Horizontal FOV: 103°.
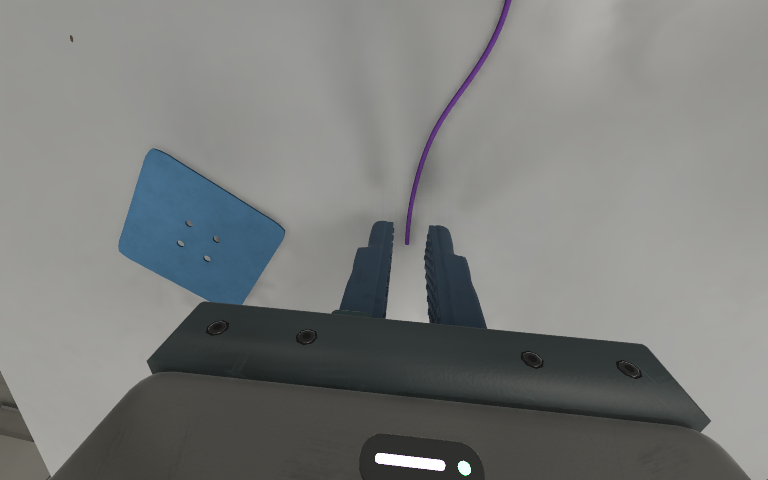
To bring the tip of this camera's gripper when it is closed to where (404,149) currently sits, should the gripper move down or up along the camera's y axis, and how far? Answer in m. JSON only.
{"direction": "up", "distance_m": 0.048}

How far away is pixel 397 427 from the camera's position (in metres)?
0.053

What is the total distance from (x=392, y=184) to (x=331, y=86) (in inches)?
2.30

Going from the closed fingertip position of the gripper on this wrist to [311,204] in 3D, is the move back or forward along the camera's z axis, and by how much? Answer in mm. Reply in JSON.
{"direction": "forward", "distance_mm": 22}

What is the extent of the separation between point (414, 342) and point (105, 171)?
217 millimetres

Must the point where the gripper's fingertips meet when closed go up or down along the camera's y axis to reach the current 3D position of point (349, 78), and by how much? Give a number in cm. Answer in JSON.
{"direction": "up", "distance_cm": 7.9}

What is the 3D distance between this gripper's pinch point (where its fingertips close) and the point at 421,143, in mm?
51

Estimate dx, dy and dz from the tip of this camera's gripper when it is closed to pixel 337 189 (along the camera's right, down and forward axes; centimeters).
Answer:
(-4.0, -2.9, 1.6)

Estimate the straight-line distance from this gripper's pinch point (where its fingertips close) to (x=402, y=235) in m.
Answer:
0.027

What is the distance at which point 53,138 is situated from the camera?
0.178 m

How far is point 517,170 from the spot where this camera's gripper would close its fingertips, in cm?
6.9

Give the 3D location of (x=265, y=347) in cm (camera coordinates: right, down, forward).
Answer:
(-2.6, 2.3, 6.7)

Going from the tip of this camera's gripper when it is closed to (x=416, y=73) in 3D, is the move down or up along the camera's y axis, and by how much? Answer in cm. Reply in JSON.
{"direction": "up", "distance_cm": 8.0}

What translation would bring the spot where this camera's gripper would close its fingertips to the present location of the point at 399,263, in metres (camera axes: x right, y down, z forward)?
(-0.003, 0.015, 0.037)

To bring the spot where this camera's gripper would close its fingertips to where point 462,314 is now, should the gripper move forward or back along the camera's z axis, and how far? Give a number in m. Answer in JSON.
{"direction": "back", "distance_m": 0.065}

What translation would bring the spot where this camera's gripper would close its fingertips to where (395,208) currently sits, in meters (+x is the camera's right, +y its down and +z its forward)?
(-0.007, -0.018, 0.019)

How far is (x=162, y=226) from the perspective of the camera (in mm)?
198

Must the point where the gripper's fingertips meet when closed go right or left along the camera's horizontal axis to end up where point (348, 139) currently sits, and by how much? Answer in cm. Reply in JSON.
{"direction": "left", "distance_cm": 3.2}

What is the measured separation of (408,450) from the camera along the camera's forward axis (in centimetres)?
4.9

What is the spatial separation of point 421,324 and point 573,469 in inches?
1.47
